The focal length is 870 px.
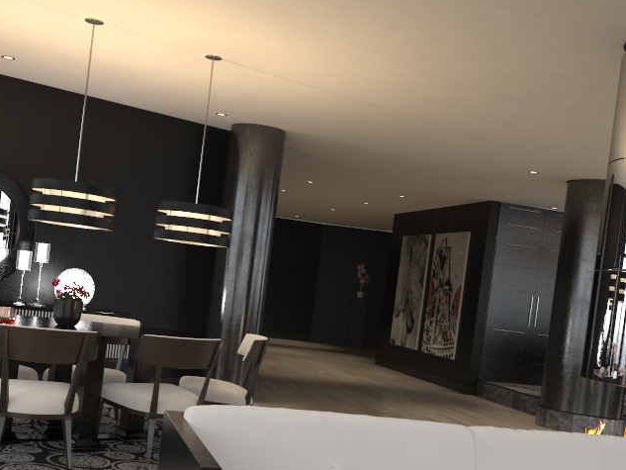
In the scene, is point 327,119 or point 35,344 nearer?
point 35,344

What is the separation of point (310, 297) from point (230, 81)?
13.3 metres

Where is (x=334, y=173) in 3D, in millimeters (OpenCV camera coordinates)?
(283, -793, 11524)

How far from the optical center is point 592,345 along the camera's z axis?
4677mm

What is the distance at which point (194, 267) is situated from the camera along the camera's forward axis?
354 inches

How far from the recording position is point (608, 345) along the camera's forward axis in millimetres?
4538

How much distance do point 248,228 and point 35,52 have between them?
8.80 ft

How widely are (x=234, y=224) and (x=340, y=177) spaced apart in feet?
11.4

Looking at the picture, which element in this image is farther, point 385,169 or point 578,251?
point 385,169

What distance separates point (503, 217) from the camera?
40.3 ft

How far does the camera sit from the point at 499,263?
12.3 meters

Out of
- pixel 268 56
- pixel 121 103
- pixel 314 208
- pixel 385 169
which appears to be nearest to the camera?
pixel 268 56

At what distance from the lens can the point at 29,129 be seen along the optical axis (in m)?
7.91

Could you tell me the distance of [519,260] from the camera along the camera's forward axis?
40.5 ft

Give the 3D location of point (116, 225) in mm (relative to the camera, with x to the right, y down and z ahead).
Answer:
(-1899, -92, 8445)

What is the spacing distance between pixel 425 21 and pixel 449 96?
170 centimetres

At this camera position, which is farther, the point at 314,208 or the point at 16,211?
the point at 314,208

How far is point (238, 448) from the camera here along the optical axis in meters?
2.61

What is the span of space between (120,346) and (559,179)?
5145mm

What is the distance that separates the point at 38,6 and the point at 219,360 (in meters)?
4.06

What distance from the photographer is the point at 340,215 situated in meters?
17.5

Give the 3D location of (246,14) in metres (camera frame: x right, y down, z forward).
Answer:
(-0.39, -1.28, 5.21)

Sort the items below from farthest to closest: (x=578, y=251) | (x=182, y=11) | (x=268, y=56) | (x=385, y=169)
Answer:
(x=385, y=169)
(x=578, y=251)
(x=268, y=56)
(x=182, y=11)
